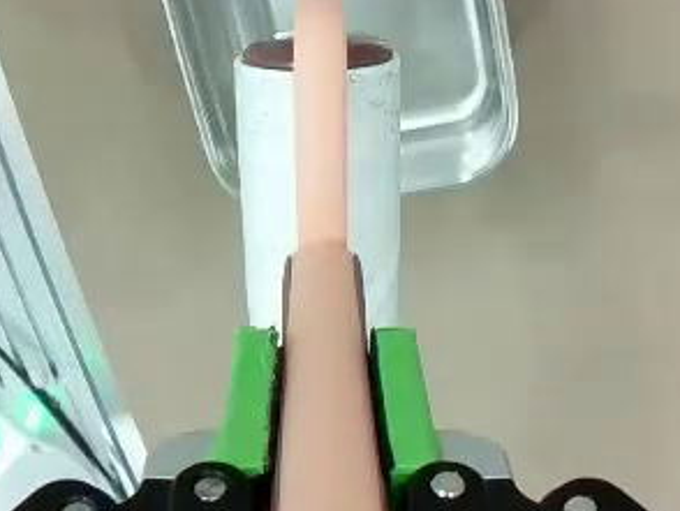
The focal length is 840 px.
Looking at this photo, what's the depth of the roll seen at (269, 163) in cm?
20.1 cm
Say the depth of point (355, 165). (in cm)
19.8 cm
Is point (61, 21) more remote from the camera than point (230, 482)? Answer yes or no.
Yes
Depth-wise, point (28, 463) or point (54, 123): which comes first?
Point (54, 123)
